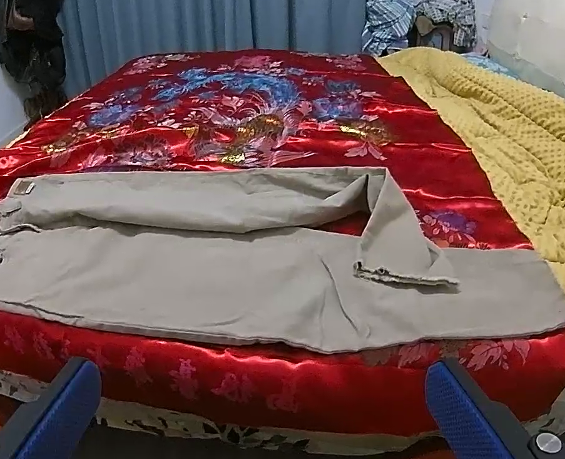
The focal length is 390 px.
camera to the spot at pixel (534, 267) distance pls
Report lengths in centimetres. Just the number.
50.7
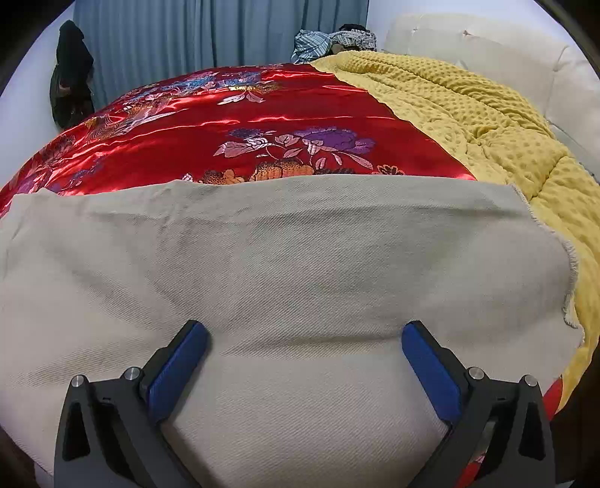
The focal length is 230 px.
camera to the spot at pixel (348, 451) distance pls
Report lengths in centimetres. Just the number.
5.7
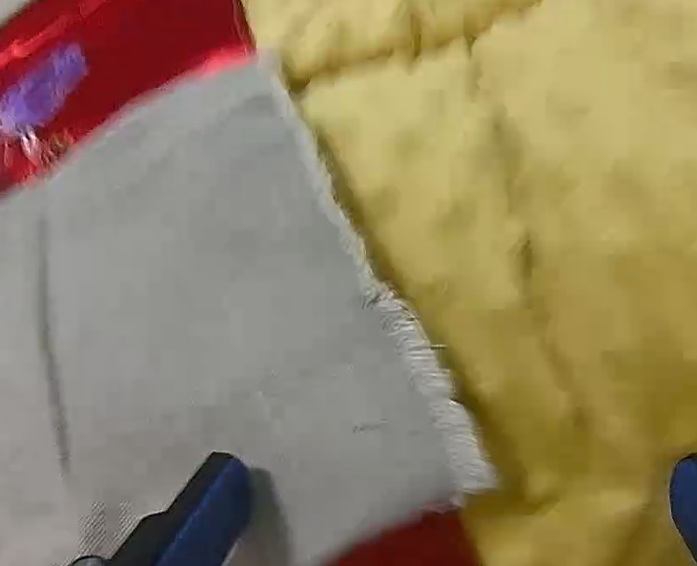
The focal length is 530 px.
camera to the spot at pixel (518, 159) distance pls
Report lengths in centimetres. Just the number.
16.8
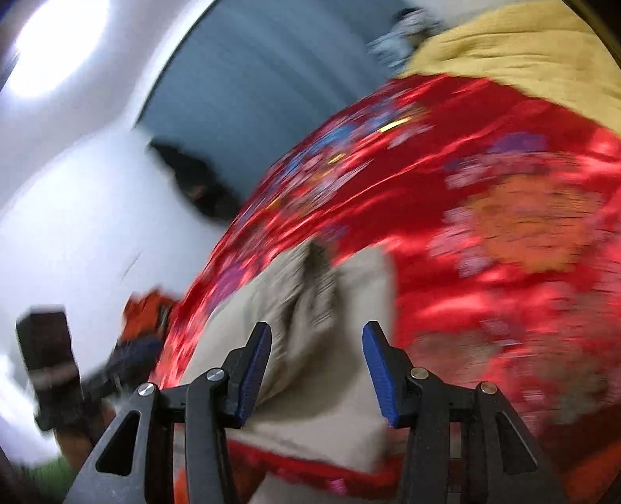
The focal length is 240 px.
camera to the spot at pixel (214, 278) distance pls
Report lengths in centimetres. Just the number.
70.5
